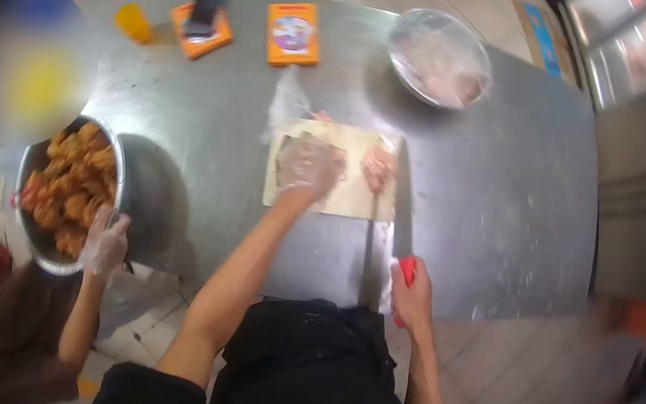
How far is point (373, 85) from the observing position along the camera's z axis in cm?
73.0

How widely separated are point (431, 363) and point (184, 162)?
656 mm

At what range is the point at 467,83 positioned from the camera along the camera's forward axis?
65.0 cm

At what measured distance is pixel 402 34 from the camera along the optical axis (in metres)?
0.646

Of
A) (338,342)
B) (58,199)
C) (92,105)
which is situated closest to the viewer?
(338,342)

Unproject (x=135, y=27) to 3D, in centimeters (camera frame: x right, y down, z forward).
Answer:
(-49.3, -46.2, 62.7)

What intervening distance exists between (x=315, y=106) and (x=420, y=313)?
49.5 cm

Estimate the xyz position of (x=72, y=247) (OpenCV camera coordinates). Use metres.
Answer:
(-0.580, 0.116, 0.553)

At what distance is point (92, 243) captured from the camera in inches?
18.55

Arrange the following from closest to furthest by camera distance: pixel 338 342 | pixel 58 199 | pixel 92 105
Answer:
pixel 338 342
pixel 58 199
pixel 92 105

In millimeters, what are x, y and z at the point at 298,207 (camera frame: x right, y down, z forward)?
(-35, 8, 452)

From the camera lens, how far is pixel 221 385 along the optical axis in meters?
0.364

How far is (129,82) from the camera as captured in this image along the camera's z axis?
676 mm

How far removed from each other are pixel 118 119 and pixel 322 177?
0.591 meters

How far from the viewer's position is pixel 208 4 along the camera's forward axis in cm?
69.2

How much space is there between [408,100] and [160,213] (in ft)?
2.222

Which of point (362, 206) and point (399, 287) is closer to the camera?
point (399, 287)

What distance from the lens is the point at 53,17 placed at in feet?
1.899

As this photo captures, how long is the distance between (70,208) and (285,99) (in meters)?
0.561

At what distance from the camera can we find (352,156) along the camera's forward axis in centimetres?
69.1

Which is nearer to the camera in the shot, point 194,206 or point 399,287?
point 399,287

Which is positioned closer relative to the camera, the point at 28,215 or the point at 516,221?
the point at 28,215

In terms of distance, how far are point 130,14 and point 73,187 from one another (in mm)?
457
